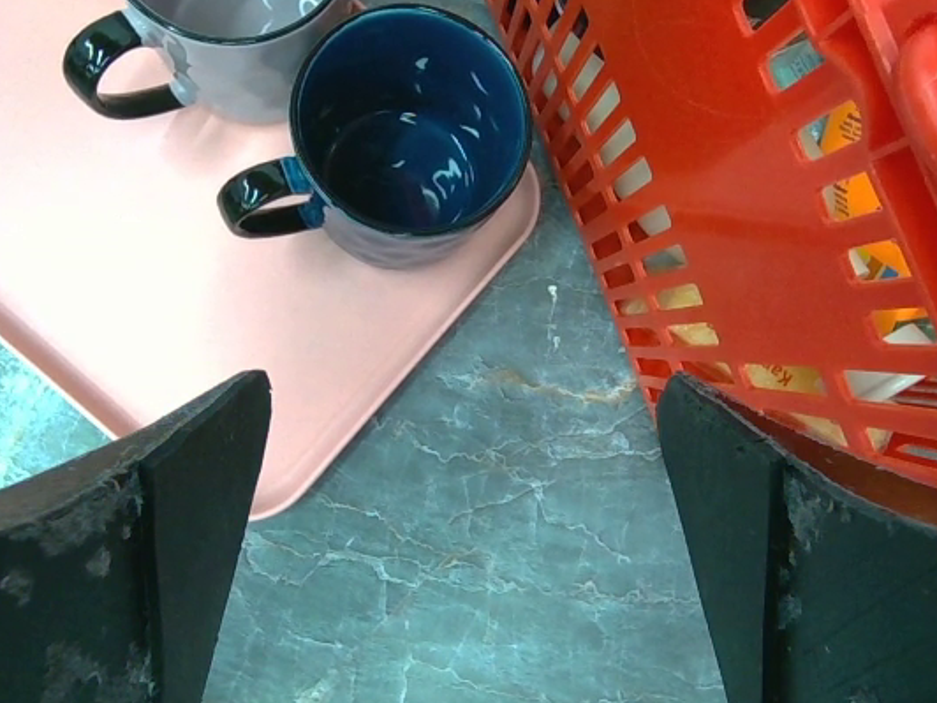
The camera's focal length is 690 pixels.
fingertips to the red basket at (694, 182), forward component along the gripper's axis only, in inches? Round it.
3 inches from the fingertips.
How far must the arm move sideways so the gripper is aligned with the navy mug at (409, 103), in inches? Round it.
Close to 1 inch left.
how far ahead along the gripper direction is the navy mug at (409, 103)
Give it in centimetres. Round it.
19 centimetres more.
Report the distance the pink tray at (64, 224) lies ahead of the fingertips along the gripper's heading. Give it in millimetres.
141 millimetres ahead.
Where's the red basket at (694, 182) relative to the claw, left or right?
The answer is right.
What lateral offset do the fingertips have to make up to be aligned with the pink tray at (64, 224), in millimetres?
It comes to 176 millimetres left.
